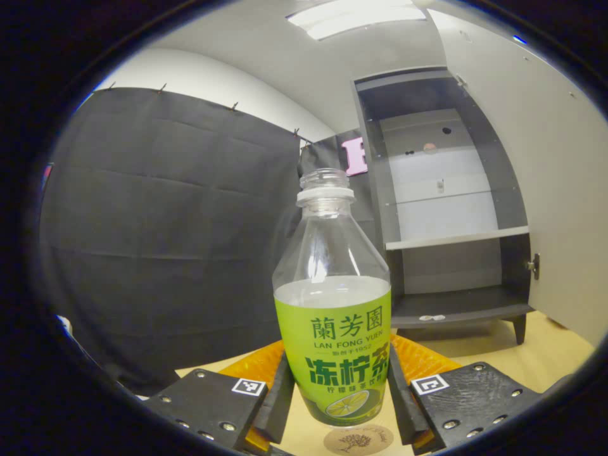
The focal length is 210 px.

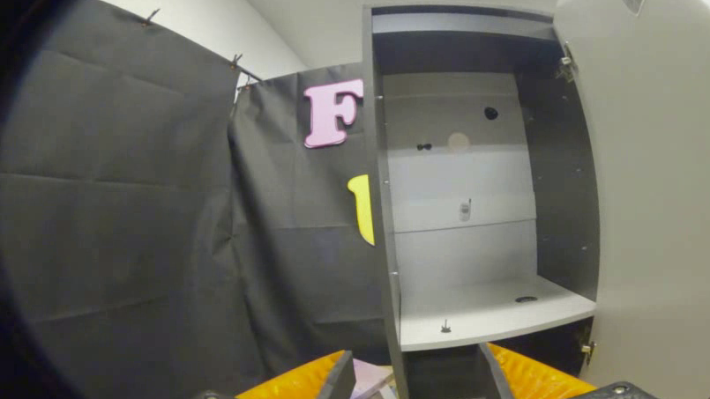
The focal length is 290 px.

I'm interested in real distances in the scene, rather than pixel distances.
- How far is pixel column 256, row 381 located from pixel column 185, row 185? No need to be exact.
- The distance is about 90 centimeters.
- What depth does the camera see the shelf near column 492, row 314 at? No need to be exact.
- It's about 45 centimeters away.
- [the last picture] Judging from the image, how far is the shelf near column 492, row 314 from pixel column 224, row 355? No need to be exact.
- Around 95 centimeters, point to point.
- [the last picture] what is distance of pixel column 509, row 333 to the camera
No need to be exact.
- 37 centimeters or so.
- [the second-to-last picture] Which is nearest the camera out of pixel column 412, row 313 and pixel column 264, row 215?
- The nearer one is pixel column 412, row 313.
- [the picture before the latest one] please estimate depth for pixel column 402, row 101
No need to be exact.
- Close to 59 centimeters.
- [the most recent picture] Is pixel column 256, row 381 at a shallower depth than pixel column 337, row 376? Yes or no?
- No
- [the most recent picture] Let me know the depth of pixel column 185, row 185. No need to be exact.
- Its depth is about 91 centimeters.
